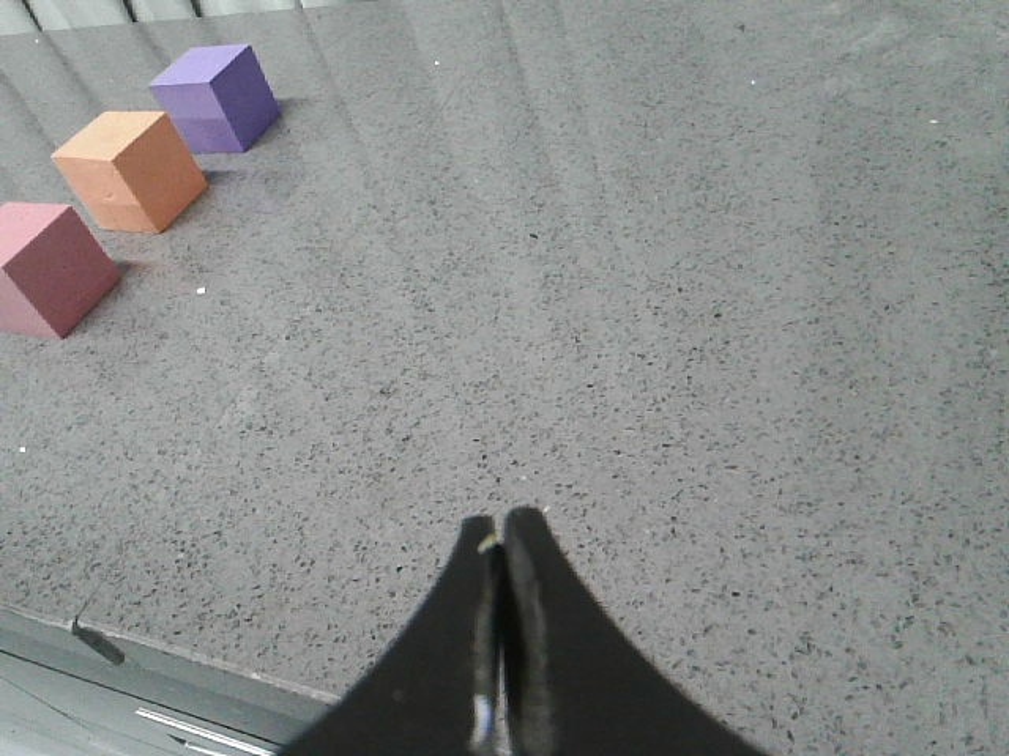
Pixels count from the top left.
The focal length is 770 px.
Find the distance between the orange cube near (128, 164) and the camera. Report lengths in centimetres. 51.8 cm
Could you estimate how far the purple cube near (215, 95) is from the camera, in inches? 22.9 in
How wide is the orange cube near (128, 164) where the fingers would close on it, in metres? 0.081 m
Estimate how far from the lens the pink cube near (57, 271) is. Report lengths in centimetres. 47.6 cm
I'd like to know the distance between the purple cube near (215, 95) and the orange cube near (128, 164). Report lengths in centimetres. 9.8 cm
